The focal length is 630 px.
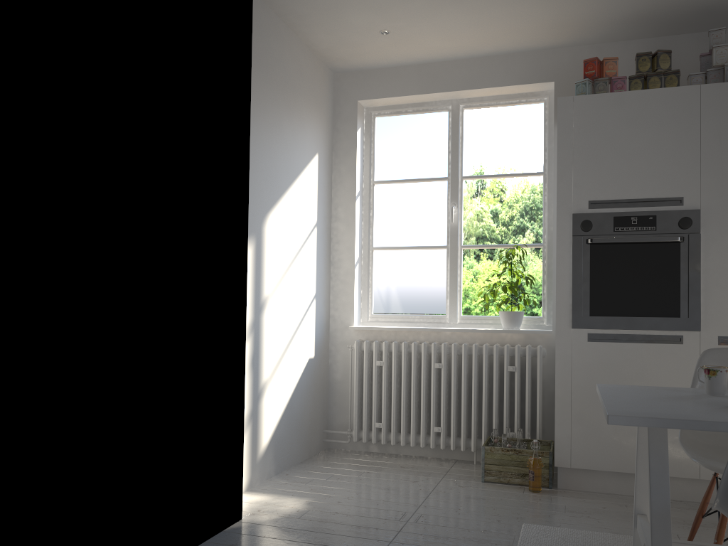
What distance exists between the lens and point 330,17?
353cm

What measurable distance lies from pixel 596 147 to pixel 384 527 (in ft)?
7.21

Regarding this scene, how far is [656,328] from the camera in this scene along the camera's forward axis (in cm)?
319

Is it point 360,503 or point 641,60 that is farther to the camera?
point 641,60

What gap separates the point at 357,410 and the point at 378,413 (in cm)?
14

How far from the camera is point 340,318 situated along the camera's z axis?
14.1 ft

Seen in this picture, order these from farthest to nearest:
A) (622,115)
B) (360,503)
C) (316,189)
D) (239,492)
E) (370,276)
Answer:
(370,276) > (316,189) > (622,115) > (360,503) > (239,492)

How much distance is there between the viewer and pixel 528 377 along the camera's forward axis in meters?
3.74

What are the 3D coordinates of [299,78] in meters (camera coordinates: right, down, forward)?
(-0.39, -1.33, 3.81)

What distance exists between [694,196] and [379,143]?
2.09 m

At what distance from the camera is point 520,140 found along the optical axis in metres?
12.4

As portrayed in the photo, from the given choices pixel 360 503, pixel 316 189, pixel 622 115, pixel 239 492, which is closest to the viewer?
pixel 239 492

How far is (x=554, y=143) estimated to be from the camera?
12.7 feet

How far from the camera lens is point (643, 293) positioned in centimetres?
322

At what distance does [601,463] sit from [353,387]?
165cm

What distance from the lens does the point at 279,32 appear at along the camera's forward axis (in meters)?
3.54

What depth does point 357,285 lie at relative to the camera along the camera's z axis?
433 centimetres

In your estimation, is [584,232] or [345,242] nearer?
[584,232]

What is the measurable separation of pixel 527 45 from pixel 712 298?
1863 mm

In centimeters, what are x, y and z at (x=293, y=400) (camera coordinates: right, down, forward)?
(-42, 61, 375)

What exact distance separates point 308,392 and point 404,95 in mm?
2052

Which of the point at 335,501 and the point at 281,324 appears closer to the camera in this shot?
the point at 335,501

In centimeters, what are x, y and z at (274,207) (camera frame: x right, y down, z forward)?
(-50, -50, 350)
